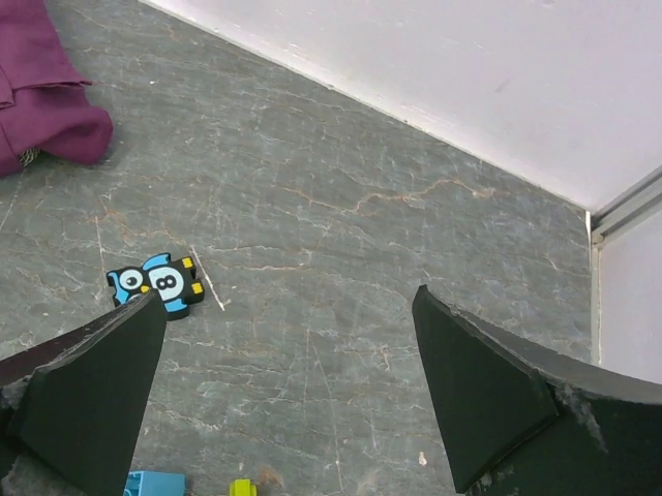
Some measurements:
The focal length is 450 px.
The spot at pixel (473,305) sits 456 millimetres from the camera.
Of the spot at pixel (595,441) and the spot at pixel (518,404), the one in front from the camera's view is the spot at pixel (595,441).
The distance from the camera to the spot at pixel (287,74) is 558 millimetres.
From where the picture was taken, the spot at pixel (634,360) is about 456 millimetres away.
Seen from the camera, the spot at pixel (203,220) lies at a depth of 413 millimetres.
